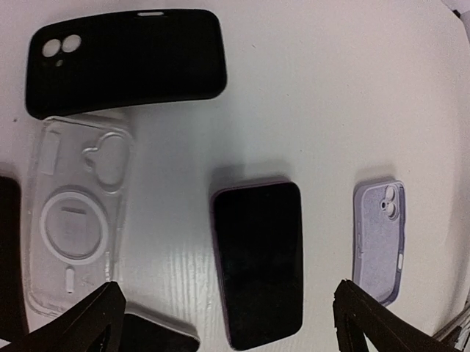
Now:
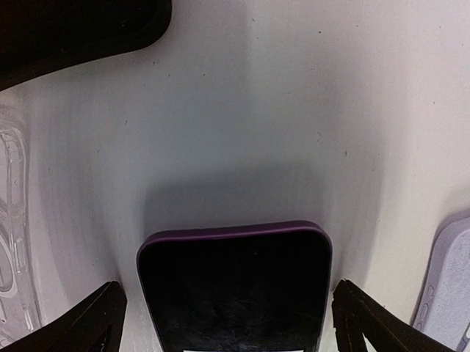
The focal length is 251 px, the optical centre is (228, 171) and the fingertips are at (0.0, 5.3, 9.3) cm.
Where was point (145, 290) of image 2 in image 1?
[214, 221]
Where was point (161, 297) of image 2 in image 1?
[223, 225]
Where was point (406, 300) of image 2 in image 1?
[346, 231]
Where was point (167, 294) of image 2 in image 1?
[226, 222]
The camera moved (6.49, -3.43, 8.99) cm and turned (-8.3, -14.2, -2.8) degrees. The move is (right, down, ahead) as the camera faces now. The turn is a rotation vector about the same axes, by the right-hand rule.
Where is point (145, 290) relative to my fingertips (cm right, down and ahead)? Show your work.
Same point in image 1: (214, 221)
Lens distortion: too large to triangulate
Estimated depth ≈ 8.4 cm
Right of the camera ≈ -3.1 cm
Down from the camera ≈ 4.5 cm
Offset = (right, down, depth) - fingertips = (-3.1, 4.5, 8.4) - (0.0, 5.3, 9.3) = (-3.1, -0.8, -0.9) cm
Between the fingers? maybe
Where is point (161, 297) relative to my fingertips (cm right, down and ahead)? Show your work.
Same point in image 1: (223, 225)
Lens distortion: large, but it mostly cancels out here
Without the rotation = (223, 225) rotated by (8.3, 14.2, 2.8) degrees = (284, 190)
Shift in x = 284 - 161 = 123 px
Pixels from centre = 284 - 228 = 56 px
Depth = (focal length * move right - pixels from centre * move ahead) / shift = (251 * 6.49 - 56 * 8.99) / 123 = (1628.99 - 503.44) / 123 = 1125.55 / 123 = 9.2 cm
Right of the camera ≈ -2.7 cm
Down from the camera ≈ 5.2 cm
Offset = (right, down, depth) - fingertips = (-2.7, 5.2, 9.2) - (0.0, 5.3, 9.3) = (-2.7, -0.1, -0.1) cm
Between the fingers? maybe
